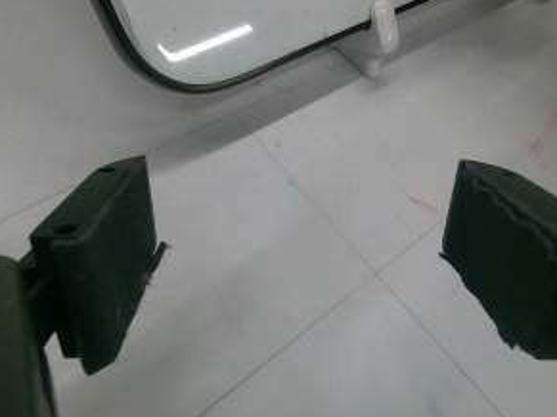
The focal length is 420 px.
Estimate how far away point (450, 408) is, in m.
0.139
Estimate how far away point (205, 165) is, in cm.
17.1
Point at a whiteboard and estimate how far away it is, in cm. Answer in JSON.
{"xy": [203, 41], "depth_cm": 14.8}
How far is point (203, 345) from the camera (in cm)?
13.6
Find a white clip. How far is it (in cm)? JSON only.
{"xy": [370, 44], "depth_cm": 19.6}
